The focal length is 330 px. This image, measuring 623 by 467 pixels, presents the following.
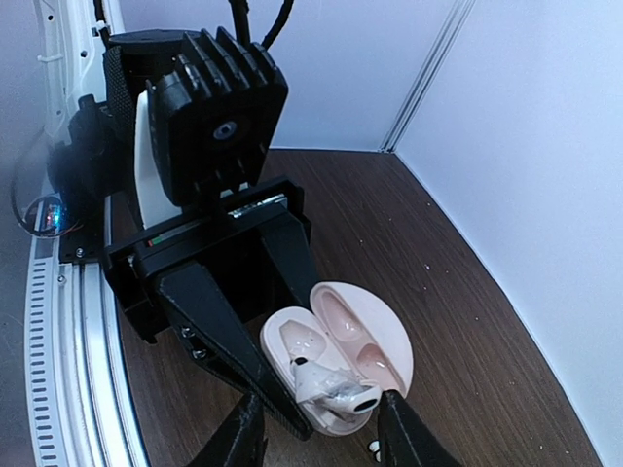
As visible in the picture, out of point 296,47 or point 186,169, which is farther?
point 296,47

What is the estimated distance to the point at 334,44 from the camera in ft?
2.024

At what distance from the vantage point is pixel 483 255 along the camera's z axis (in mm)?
701

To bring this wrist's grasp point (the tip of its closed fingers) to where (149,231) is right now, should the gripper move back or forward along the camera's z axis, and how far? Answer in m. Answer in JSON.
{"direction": "forward", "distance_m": 0.035}

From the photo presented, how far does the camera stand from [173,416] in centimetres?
29.7

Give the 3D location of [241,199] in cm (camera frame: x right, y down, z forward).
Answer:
(-3.4, -1.4, 14.7)

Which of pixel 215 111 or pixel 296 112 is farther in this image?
pixel 296 112

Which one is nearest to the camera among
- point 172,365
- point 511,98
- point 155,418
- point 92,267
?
point 155,418

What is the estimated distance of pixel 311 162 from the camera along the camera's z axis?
70.9cm

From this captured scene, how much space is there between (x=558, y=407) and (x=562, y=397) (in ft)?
0.109

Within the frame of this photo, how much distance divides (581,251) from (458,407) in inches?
15.14

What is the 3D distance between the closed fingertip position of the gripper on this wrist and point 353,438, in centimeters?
32.4

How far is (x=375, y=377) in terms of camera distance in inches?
3.77

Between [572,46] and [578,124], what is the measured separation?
0.534ft

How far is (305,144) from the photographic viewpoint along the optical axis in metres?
0.803

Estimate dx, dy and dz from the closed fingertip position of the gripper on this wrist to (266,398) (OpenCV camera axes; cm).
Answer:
(-1.9, 0.4, 1.2)

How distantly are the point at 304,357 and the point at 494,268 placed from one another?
708mm

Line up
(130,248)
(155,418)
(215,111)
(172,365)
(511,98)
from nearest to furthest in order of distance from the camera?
(215,111)
(130,248)
(155,418)
(172,365)
(511,98)

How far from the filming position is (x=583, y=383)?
18.69 inches

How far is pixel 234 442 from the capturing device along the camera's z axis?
0.209 ft

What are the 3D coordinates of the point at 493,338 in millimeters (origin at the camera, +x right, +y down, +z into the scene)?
(328, 198, 533)

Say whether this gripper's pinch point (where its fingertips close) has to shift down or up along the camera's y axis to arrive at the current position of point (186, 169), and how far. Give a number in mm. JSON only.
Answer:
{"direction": "up", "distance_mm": 72}

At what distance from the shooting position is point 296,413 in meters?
0.100

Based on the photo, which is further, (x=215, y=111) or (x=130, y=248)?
(x=130, y=248)

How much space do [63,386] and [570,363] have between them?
0.849 meters

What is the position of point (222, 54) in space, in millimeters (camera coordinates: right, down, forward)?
(-23, -43, 70)

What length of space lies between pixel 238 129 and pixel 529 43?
0.747 m
